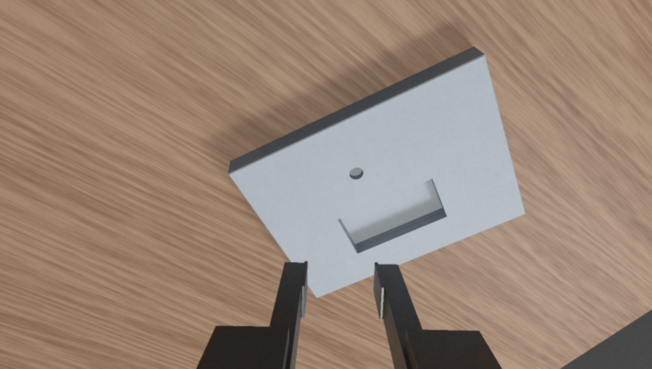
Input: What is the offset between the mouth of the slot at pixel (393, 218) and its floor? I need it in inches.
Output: 0.3
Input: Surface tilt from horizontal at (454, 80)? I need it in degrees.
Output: 0
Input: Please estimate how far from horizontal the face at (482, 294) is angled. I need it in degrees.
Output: 0
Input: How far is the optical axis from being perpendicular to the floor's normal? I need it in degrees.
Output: 56
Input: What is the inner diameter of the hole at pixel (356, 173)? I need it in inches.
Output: 0.3
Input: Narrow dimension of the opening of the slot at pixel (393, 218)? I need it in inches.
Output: 1.0
